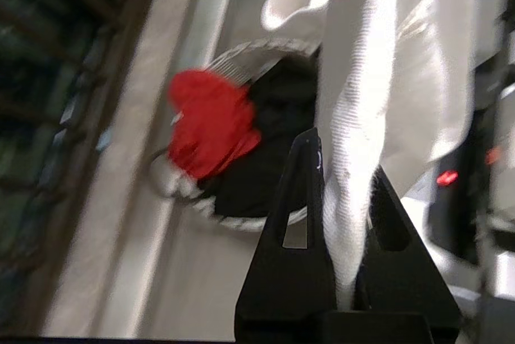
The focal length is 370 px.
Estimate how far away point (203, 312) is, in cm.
94.5
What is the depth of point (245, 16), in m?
1.077
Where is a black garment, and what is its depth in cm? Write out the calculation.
Location: (282, 92)
Edges: (224, 215), (304, 61)
Apparent size = √((304 − 224)² + (215 − 61)²) = 174 px
True size ≈ 32.0 cm
Depth = focal length × true size ÷ apparent size = 370 × 32.0 ÷ 174 = 68.0 cm
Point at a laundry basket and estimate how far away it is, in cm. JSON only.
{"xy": [242, 64], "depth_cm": 72.1}
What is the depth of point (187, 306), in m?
0.955
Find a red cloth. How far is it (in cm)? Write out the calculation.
Location: (215, 135)
Edges: (214, 74), (214, 174)
Apparent size = 174 − 74 = 100 px
True size ≈ 18.1 cm
Depth = focal length × true size ÷ apparent size = 370 × 18.1 ÷ 100 = 67.0 cm
